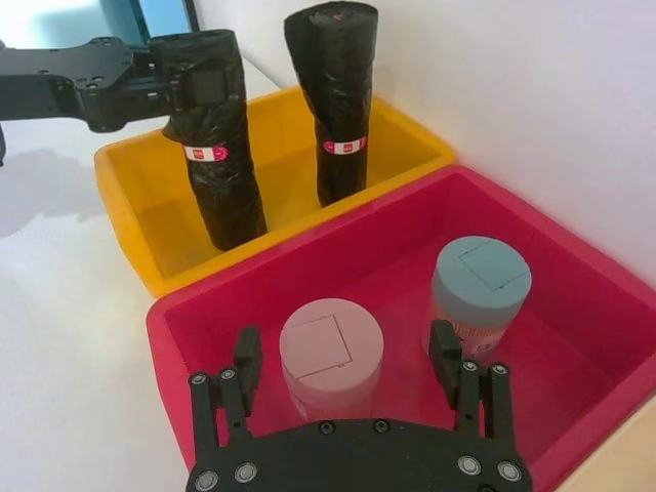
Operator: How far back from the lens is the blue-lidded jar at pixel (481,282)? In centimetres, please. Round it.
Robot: About 20 centimeters
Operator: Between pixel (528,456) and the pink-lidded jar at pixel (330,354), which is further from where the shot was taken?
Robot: Pixel (528,456)
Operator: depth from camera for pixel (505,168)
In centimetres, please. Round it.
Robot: About 28 centimeters
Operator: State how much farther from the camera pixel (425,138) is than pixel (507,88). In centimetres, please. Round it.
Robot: About 7 centimeters
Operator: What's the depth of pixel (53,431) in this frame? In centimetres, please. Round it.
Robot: About 25 centimeters
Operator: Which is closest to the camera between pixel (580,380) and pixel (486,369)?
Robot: Pixel (486,369)
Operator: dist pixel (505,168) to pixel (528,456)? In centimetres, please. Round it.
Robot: About 18 centimeters
